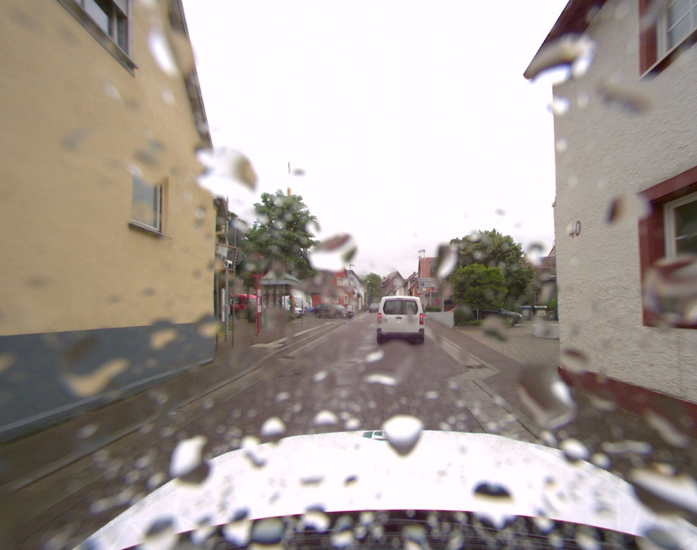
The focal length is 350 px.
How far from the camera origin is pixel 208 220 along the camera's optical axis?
9.00m

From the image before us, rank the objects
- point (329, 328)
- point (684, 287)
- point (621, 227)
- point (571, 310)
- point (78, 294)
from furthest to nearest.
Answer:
point (329, 328)
point (571, 310)
point (78, 294)
point (621, 227)
point (684, 287)

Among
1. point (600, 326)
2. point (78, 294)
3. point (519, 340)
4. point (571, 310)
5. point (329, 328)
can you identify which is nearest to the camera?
point (600, 326)

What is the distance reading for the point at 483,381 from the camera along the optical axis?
6207 millimetres

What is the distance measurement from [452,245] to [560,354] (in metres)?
34.1

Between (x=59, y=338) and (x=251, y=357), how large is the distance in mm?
5075

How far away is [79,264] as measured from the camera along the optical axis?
5.11 m

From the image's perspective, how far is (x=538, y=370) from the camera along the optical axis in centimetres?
695

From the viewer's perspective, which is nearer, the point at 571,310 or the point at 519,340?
the point at 571,310

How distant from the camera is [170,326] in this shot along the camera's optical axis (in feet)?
23.6

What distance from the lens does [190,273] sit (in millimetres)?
8062

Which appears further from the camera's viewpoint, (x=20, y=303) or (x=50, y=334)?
(x=50, y=334)

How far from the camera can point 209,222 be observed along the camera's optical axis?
8.98 meters

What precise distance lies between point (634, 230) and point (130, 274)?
24.3 feet

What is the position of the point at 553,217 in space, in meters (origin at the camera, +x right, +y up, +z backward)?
(3.72, 1.01, -5.97)

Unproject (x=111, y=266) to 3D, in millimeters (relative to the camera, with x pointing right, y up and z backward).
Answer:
(-3518, 94, -5680)

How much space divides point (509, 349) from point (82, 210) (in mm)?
10559

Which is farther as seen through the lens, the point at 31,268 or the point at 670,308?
the point at 31,268

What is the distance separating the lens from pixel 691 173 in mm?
3240

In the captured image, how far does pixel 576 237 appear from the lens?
5280mm

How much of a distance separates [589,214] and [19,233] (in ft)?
23.9

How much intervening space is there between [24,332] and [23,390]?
634 mm

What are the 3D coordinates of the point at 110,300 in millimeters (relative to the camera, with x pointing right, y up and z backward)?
(-3521, -403, -5629)
